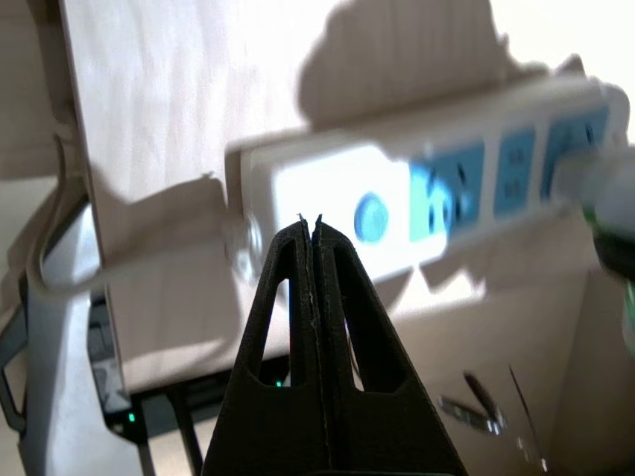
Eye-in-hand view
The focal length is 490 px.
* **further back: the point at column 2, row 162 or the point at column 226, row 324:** The point at column 2, row 162.
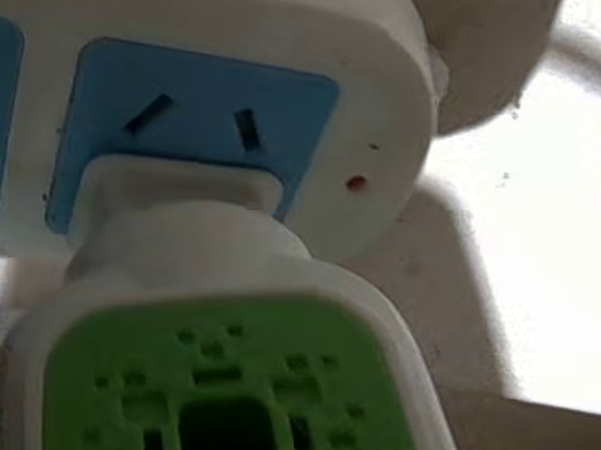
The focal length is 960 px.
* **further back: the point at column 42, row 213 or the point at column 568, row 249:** The point at column 568, row 249.
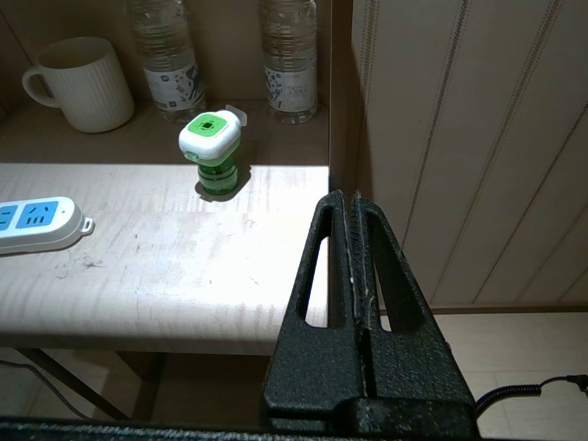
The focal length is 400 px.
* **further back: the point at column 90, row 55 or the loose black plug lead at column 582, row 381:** The loose black plug lead at column 582, row 381.
